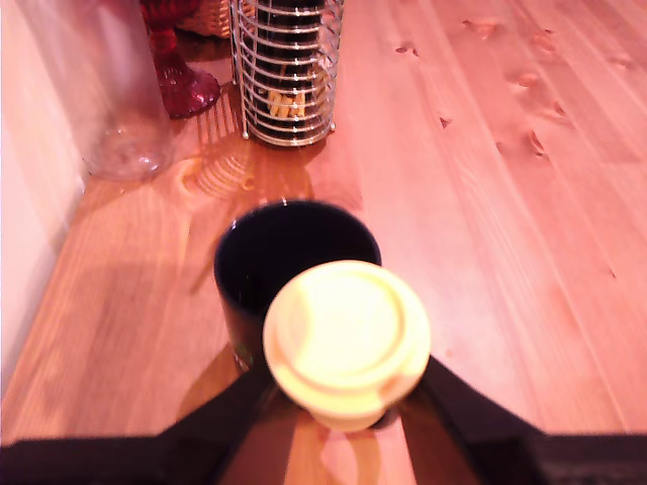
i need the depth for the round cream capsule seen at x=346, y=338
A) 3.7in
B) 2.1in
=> A
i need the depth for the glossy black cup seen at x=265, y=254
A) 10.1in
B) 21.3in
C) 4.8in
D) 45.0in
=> A
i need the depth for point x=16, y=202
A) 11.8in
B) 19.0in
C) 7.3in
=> A
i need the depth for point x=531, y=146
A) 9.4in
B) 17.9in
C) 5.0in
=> B
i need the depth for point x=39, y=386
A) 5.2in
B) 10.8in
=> B
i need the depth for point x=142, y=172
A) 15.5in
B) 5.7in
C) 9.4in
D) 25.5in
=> A
